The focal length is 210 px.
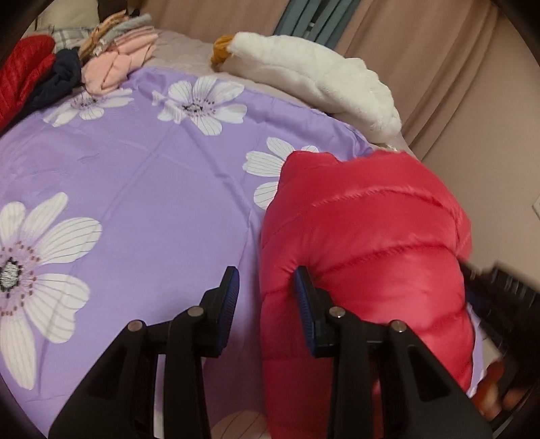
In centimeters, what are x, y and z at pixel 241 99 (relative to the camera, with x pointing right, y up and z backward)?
(-6.5, 26.1, -38.4)

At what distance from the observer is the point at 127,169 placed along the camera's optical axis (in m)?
0.21

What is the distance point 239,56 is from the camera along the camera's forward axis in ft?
1.30

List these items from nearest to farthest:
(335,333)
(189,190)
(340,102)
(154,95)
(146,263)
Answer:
(335,333), (146,263), (189,190), (154,95), (340,102)

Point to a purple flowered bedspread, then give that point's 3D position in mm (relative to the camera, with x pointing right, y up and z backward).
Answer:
[151, 168], at (-153, 67, -225)

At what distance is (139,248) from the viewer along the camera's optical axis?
0.16 m

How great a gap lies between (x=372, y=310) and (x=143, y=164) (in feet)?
0.93

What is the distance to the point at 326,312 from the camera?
75 millimetres

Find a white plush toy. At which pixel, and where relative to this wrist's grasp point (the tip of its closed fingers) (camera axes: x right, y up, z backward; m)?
[320, 75], offset (0.112, 0.373, -0.249)

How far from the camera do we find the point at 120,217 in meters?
0.17

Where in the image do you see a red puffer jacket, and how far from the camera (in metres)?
[365,230], 0.103 metres

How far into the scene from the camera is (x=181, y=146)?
27.0cm

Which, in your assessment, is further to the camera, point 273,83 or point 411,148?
point 411,148

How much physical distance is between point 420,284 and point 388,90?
584mm

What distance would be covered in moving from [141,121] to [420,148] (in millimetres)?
1461

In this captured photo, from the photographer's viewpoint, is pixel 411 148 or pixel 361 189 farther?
pixel 411 148

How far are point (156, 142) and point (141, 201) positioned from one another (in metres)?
0.12

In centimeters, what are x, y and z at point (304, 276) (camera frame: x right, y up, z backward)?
(1.7, -2.8, -10.2)

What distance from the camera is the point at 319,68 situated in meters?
0.38

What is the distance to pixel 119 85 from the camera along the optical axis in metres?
0.34
